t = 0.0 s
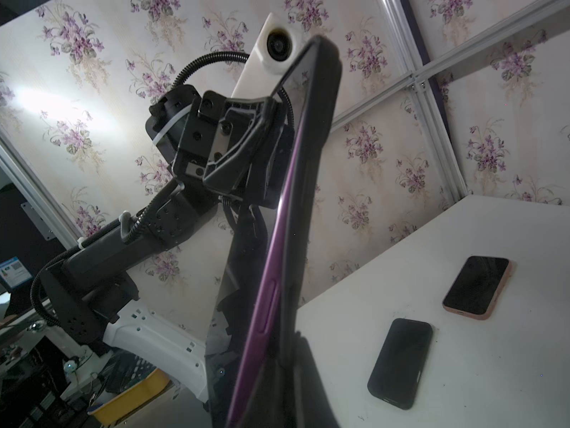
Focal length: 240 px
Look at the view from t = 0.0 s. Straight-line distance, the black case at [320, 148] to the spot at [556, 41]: 697 mm.
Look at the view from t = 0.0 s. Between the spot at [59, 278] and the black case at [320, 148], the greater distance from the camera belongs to the spot at [59, 278].
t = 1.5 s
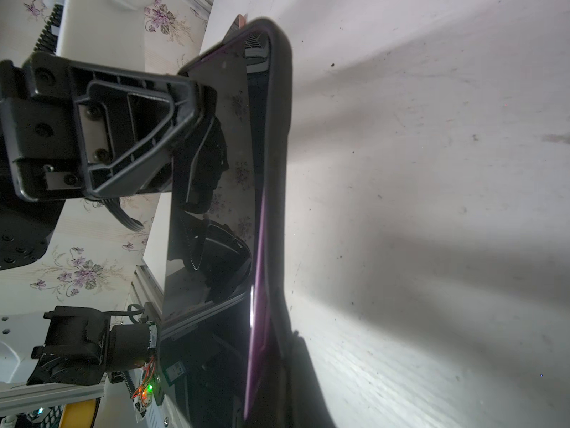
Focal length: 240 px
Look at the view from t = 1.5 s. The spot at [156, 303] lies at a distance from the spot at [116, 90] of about 436 mm.
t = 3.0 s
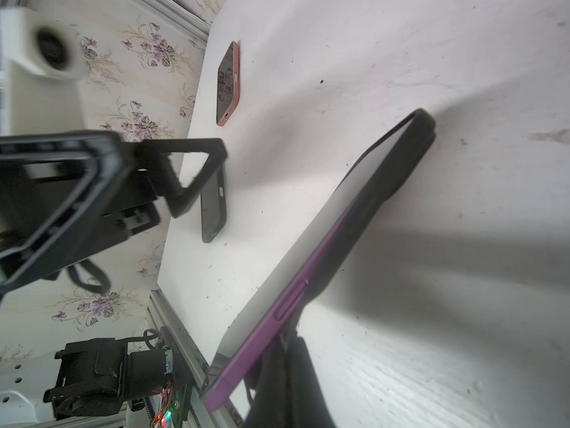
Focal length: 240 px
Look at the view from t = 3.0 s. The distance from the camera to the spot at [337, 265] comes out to 98 mm.
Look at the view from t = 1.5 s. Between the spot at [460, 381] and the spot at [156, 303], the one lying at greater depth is the spot at [156, 303].
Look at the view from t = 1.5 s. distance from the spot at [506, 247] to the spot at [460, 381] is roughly 62 mm
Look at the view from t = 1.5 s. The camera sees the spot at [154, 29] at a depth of 641 mm.
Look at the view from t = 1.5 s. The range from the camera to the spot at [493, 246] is 114 mm.
